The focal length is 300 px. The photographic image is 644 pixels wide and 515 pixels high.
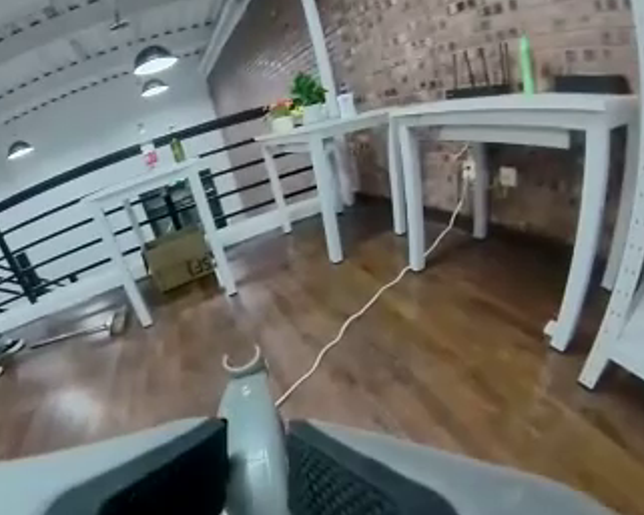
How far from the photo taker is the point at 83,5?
2.11 metres

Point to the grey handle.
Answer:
[255, 495]

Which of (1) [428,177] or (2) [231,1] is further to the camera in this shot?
(2) [231,1]

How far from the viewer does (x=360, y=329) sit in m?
1.20

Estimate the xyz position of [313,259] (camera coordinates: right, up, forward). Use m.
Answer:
(-0.046, -0.012, 1.831)

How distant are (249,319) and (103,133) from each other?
218.07 inches

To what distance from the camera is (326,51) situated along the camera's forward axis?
2146 mm

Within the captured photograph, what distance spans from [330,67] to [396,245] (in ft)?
4.96

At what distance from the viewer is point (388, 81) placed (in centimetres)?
190.0

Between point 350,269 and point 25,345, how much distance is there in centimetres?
219.0

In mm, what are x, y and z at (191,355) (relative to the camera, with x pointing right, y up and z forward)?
(-550, -428, 1184)

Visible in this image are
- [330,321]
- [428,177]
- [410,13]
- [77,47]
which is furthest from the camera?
[77,47]

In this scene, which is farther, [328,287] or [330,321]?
[328,287]

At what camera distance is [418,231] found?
142.0 centimetres

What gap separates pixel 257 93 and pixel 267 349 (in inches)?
143.48

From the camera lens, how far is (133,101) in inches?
183.89

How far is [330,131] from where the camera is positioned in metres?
1.45

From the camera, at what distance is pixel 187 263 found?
1.83m
